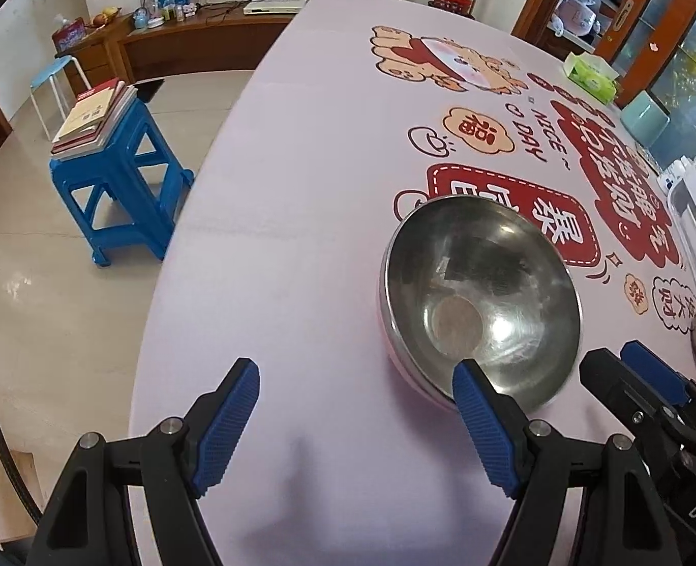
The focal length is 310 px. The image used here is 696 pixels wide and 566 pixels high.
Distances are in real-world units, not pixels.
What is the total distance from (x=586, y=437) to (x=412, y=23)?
26.46 inches

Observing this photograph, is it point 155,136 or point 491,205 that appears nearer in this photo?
point 491,205

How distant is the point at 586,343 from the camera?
209mm

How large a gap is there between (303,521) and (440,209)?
191 mm

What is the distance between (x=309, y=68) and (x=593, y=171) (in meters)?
0.402

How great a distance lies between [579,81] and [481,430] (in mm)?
838

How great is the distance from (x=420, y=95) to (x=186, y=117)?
1.456 meters

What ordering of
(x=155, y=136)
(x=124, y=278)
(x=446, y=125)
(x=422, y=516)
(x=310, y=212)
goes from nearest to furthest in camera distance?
(x=422, y=516) < (x=310, y=212) < (x=446, y=125) < (x=155, y=136) < (x=124, y=278)

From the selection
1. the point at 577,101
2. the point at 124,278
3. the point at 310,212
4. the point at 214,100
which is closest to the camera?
the point at 310,212

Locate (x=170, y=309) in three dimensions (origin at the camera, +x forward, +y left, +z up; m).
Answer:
(0.180, 0.115, -0.017)

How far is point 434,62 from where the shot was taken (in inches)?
14.17

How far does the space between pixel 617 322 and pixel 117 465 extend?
0.371 meters

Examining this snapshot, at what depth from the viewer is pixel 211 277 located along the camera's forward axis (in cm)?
19.2

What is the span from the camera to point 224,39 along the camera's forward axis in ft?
4.080

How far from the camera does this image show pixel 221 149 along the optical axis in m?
0.239

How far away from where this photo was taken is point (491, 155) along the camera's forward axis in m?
0.282

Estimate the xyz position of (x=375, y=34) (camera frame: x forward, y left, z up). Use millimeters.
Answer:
(379, -42, 391)

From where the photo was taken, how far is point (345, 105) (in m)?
0.282

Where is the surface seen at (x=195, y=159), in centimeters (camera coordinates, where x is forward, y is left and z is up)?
(116.6, 65.8, 53.2)

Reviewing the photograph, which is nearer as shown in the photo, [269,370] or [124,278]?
[269,370]

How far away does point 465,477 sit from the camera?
0.522 feet

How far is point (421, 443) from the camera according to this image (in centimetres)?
16.7
